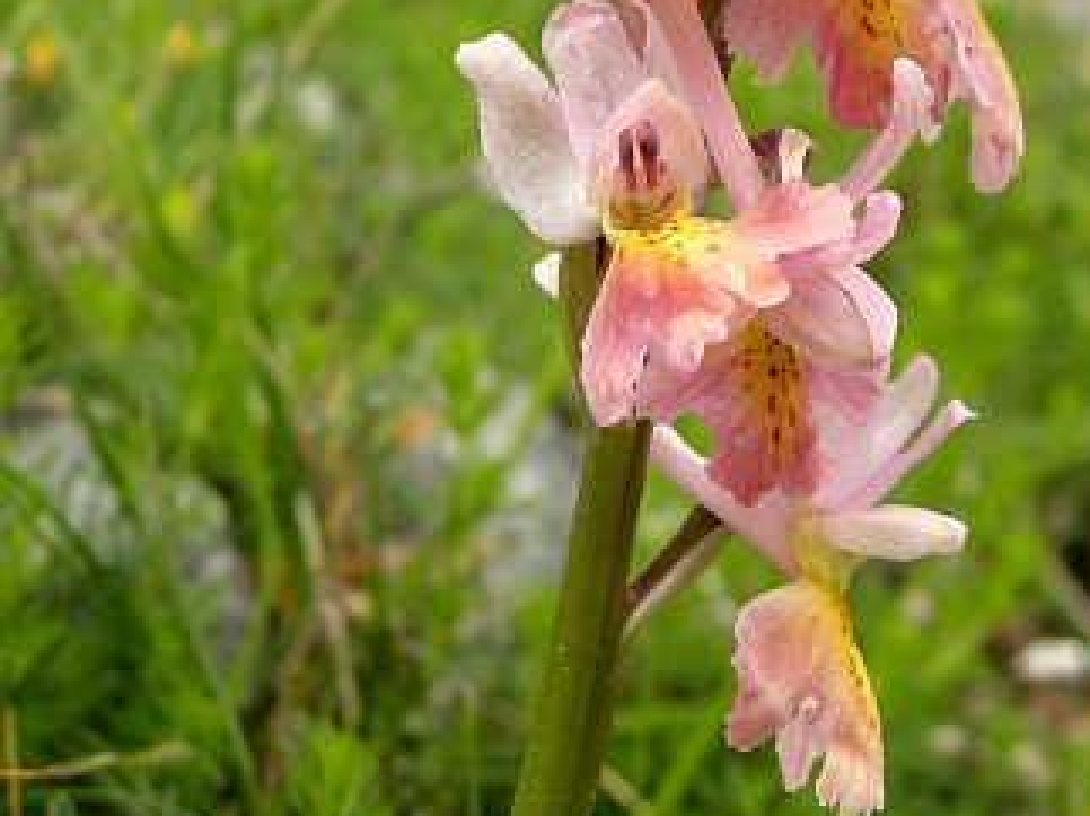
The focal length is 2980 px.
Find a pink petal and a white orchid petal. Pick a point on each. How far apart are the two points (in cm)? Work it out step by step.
Pink petal: at (810, 695), depth ≈ 18.8 cm
White orchid petal: at (526, 140), depth ≈ 18.8 cm
Difference across the image ≈ 3.9 cm
Depth difference = 18.8 - 18.8 = 0.0 cm
Straight-line distance = √(difference across the image² + depth difference²) = √(3.9² + 0.0²) = 3.9 cm
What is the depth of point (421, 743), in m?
0.278
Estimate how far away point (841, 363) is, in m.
0.183
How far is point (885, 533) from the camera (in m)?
0.194
